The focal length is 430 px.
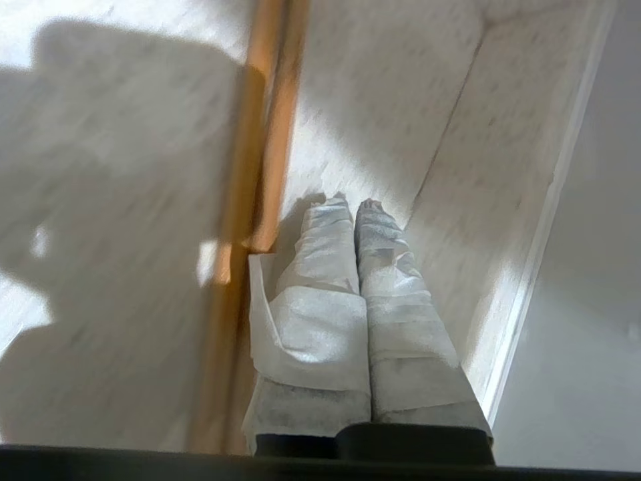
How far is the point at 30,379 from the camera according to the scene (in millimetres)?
89

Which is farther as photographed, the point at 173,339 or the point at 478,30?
the point at 478,30

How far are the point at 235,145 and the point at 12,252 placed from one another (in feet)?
0.193

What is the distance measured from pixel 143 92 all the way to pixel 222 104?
2.1cm

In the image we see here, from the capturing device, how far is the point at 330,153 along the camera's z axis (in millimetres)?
144

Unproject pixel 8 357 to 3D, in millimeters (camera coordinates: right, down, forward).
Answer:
(-64, 24, 86)

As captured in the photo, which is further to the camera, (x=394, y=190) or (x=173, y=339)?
(x=394, y=190)

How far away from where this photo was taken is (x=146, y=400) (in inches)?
4.20

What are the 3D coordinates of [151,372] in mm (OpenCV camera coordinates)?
(-43, 33, 107)

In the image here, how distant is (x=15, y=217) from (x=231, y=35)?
7.0cm

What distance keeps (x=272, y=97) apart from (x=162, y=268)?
0.058 metres

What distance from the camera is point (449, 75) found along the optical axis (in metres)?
0.184

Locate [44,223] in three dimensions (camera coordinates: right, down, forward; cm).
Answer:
(-5.8, -0.4, 8.9)

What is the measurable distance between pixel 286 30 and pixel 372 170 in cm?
5.6

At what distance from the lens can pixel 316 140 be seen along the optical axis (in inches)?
5.47

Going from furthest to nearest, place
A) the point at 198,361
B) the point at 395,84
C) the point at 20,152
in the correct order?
the point at 395,84, the point at 198,361, the point at 20,152

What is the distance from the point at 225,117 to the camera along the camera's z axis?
116 mm

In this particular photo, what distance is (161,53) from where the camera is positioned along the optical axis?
0.337 ft

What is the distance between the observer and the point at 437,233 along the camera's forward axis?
163mm

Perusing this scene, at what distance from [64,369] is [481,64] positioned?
0.634 ft

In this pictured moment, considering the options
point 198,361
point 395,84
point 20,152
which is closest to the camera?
point 20,152

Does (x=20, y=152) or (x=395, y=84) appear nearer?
(x=20, y=152)

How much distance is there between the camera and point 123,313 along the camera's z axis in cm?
10.1
